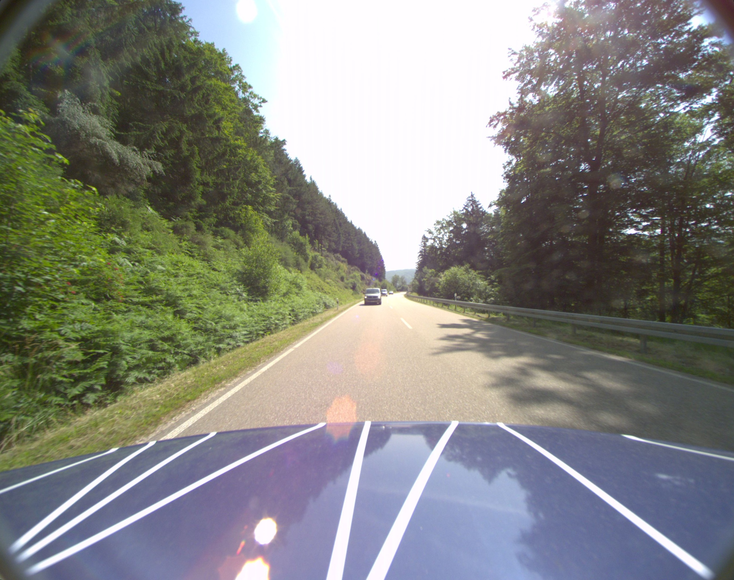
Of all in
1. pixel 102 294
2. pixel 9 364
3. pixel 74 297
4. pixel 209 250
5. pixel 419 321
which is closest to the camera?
pixel 9 364

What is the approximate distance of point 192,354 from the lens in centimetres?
677

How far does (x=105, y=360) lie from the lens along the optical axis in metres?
4.75

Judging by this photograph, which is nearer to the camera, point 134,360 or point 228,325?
point 134,360

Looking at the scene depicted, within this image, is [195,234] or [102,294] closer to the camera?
[102,294]

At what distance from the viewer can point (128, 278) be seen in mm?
7577

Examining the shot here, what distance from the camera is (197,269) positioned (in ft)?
38.4

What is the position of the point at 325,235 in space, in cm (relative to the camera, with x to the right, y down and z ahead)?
(-1317, -1754, 7859)

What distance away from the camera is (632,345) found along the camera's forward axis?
719 cm

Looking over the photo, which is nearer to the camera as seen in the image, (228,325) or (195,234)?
(228,325)

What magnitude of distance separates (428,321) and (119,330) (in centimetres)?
1168

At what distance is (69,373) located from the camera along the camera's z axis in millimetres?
3618

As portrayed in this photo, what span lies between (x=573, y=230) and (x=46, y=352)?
30.9m

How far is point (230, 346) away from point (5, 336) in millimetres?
4846

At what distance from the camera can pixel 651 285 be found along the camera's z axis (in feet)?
114

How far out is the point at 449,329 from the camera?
35.3ft

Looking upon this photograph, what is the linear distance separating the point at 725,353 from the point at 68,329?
1127 cm

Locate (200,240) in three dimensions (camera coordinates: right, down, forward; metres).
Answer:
(-9.56, -2.97, 14.70)

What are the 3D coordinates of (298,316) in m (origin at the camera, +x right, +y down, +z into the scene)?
(-4.18, 1.38, 15.35)

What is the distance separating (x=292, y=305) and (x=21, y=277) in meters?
13.1

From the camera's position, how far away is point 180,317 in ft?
26.1

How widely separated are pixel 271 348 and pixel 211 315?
2356 millimetres

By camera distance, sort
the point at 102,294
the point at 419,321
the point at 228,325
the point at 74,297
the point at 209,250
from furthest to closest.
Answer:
the point at 209,250 → the point at 419,321 → the point at 228,325 → the point at 102,294 → the point at 74,297
